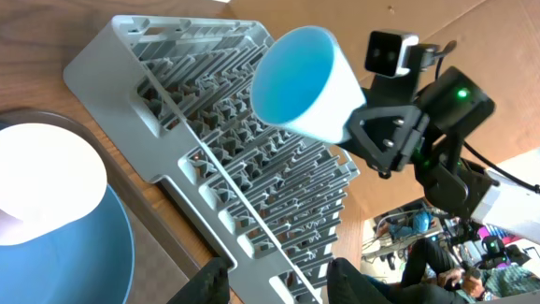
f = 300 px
- How much must you move, and which ways, to put your fingers on the cup located at (307,95)?
- 2.3 cm to the right, 1.6 cm up and 17.0 cm forward
